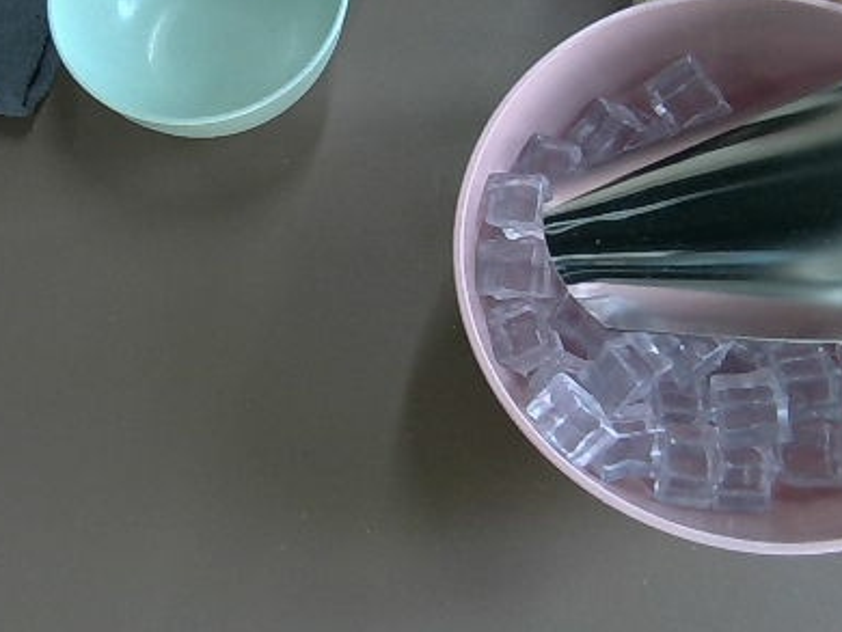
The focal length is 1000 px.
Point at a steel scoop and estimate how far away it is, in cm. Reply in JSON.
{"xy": [836, 216], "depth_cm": 32.3}
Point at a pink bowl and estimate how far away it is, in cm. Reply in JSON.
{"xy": [769, 48], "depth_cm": 37.8}
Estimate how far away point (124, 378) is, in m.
0.447
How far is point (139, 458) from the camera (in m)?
0.436
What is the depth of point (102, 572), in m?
0.425
